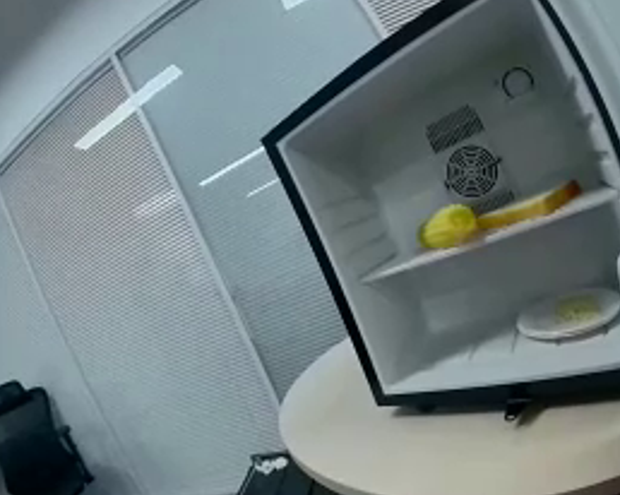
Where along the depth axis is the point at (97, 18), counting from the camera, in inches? approximately 64.9 in
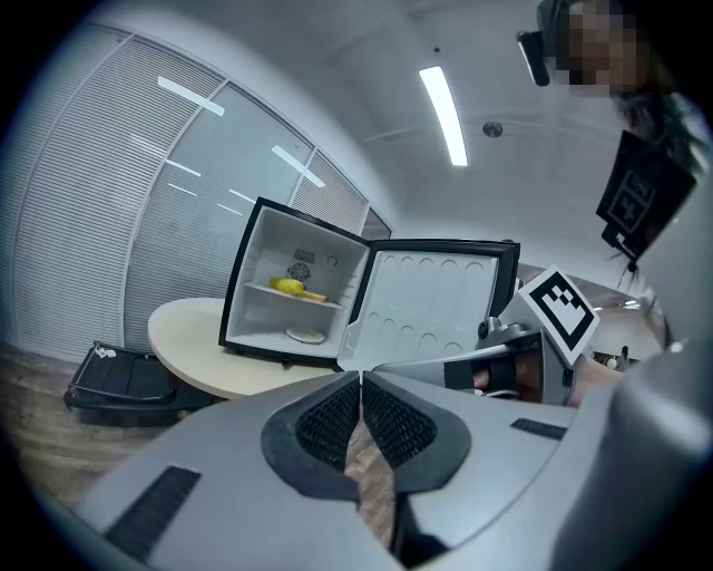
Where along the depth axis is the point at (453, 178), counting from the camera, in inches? approximately 97.5 in
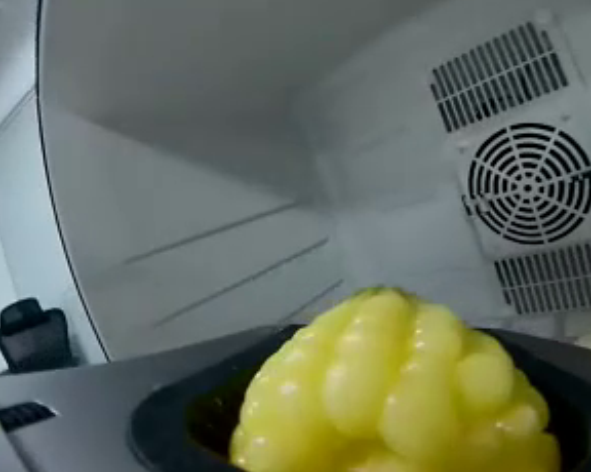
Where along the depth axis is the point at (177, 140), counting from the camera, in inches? approximately 8.4 in
